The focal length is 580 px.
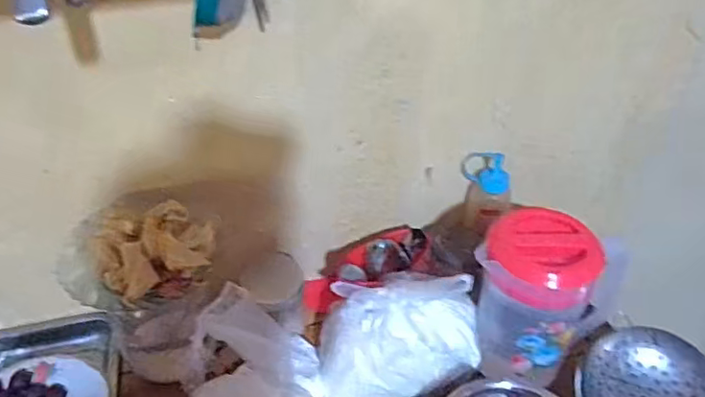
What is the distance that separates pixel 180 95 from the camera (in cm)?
69.0

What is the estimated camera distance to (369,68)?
74.8cm

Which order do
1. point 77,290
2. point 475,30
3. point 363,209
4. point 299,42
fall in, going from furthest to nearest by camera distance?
point 363,209
point 475,30
point 299,42
point 77,290

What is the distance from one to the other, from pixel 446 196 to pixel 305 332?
30.0 cm

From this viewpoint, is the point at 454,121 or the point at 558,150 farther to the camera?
the point at 558,150

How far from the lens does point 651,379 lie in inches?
28.83

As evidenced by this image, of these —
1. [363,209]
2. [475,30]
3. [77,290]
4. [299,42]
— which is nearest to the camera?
[77,290]

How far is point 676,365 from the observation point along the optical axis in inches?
28.64

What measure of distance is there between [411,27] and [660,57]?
0.416 meters

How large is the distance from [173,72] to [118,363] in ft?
1.291

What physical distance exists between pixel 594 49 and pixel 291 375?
625 millimetres

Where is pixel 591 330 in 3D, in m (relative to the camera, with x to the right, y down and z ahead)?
(0.316, 0.175, 0.775)

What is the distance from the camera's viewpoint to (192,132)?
73.6 cm

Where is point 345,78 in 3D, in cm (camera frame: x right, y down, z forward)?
(-0.9, -15.5, 74.5)

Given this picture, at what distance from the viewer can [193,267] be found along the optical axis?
64.4 cm

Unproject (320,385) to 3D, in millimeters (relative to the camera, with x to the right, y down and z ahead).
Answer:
(-41, 242, 749)

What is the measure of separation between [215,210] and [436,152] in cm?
33.4

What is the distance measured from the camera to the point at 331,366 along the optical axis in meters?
0.750

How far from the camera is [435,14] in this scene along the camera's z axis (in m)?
0.735

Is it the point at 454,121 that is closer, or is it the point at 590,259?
the point at 590,259

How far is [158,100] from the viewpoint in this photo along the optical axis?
678mm

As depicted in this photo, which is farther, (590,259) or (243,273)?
(243,273)

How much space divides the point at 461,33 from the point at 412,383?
456 millimetres
